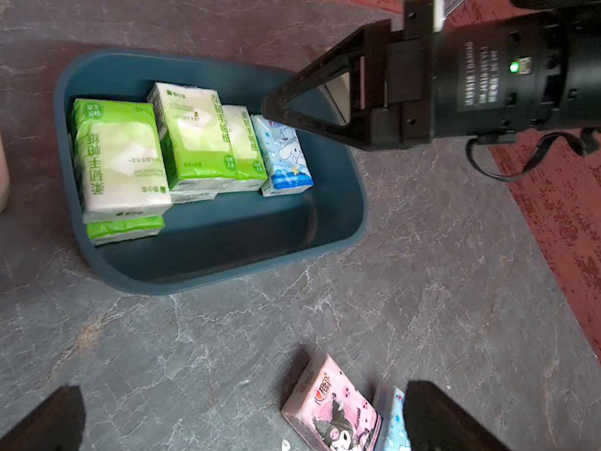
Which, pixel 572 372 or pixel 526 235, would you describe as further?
pixel 526 235

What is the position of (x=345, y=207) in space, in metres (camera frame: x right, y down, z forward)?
(0.039, -0.017, 0.335)

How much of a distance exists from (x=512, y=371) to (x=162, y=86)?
525mm

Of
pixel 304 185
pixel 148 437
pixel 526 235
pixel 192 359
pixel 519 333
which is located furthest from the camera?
pixel 526 235

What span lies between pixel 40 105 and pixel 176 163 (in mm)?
126

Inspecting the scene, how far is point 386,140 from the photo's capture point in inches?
7.56

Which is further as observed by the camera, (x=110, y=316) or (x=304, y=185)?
(x=304, y=185)

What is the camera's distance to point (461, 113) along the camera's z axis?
19.2 centimetres

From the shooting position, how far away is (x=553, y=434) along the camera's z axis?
50.1cm

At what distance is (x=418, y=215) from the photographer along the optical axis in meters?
0.488

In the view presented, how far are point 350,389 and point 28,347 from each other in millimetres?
236

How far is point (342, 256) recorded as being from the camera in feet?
1.233

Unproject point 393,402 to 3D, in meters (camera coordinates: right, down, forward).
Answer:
(0.077, 0.143, 0.320)

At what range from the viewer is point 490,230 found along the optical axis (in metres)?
0.591

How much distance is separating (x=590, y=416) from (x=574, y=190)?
33.7cm

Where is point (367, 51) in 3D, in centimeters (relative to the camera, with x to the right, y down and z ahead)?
(3.5, -9.0, 19.2)

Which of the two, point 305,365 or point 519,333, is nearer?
point 305,365

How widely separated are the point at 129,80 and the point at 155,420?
229 millimetres

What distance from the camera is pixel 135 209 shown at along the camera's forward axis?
0.199 metres

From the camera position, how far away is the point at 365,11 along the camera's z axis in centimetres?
59.8

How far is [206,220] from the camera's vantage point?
0.285 m

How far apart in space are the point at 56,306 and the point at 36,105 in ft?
0.479

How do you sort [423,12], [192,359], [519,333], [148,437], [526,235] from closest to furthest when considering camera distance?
[423,12] < [148,437] < [192,359] < [519,333] < [526,235]
